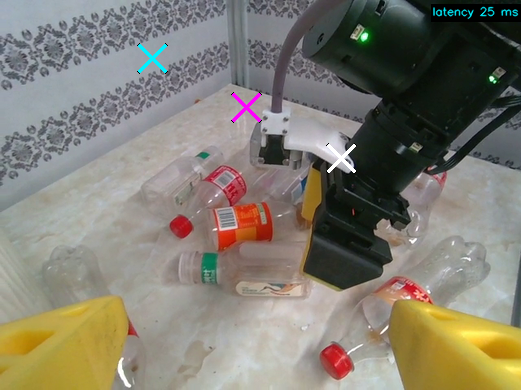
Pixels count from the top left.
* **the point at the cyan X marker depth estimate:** 0.676 m.
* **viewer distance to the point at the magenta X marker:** 0.779 m.
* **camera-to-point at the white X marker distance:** 0.230 m.
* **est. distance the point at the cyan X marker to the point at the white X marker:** 0.590 m.
